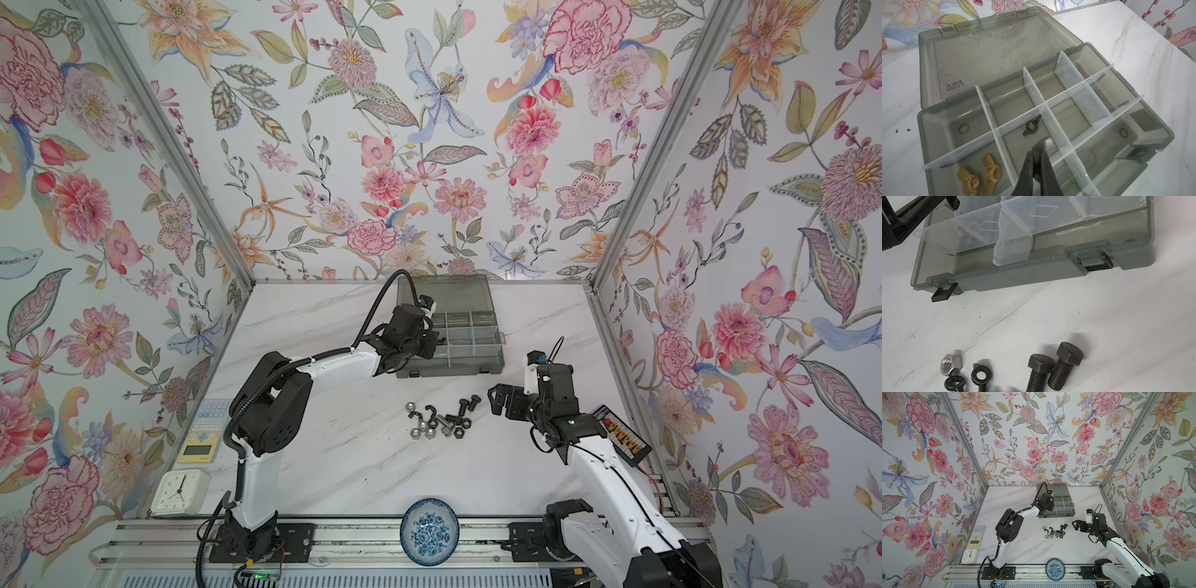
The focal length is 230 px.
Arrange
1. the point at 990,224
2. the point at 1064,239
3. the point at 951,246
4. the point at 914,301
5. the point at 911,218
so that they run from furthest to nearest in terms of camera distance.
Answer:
the point at 914,301 > the point at 951,246 > the point at 990,224 > the point at 1064,239 > the point at 911,218

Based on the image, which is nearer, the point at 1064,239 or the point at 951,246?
the point at 1064,239

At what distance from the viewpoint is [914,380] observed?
350 millimetres

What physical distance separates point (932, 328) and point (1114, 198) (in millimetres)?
297

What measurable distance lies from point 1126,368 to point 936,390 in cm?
25.1

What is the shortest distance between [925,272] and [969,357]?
0.122 metres

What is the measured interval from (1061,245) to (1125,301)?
101mm

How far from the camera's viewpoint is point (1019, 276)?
0.248 metres

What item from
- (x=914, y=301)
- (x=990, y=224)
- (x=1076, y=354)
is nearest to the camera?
(x=1076, y=354)

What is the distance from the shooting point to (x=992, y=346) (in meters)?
0.284

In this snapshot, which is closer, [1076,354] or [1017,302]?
[1076,354]

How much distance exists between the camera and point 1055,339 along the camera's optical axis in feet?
0.775

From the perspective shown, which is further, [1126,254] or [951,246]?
[951,246]

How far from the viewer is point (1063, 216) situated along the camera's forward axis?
25.0 cm

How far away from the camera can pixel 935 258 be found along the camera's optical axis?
351 millimetres

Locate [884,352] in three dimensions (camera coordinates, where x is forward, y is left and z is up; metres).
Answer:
(0.415, 0.239, -0.090)

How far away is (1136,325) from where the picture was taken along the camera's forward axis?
0.190 m

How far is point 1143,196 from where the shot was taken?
203 mm

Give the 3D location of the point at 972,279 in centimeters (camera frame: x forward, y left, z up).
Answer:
(27.3, 7.0, 1.4)

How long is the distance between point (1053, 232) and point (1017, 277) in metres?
0.071

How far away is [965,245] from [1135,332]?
257 millimetres

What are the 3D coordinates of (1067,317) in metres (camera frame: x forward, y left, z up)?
(0.235, -0.031, -0.023)

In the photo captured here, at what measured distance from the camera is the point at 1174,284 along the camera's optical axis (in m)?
0.180
